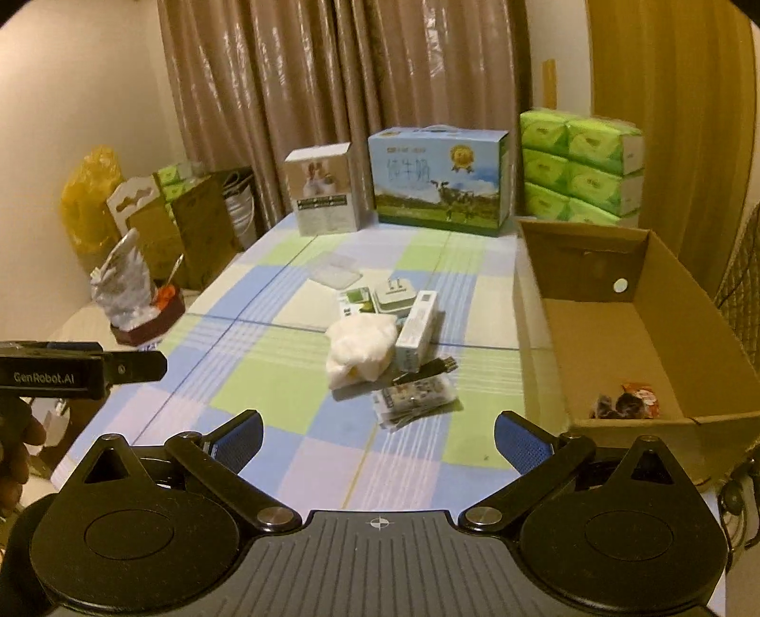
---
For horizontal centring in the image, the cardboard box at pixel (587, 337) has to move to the left.
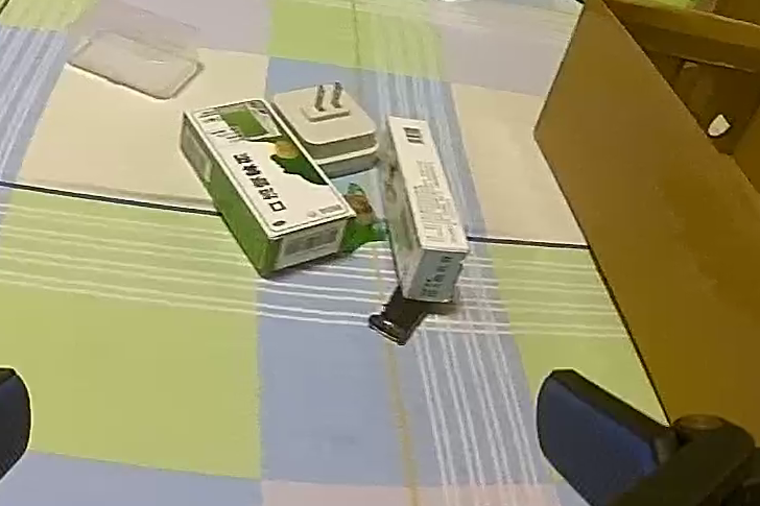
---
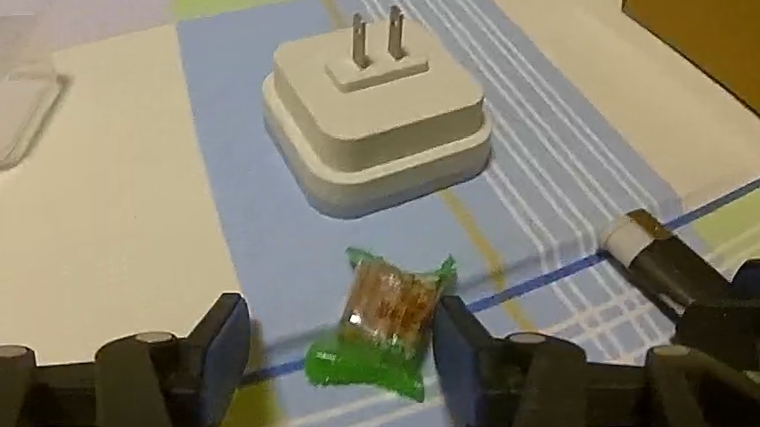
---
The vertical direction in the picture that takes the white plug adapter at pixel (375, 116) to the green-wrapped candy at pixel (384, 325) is down.
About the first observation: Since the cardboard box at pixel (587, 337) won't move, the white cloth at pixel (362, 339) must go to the right in the image to meet it.
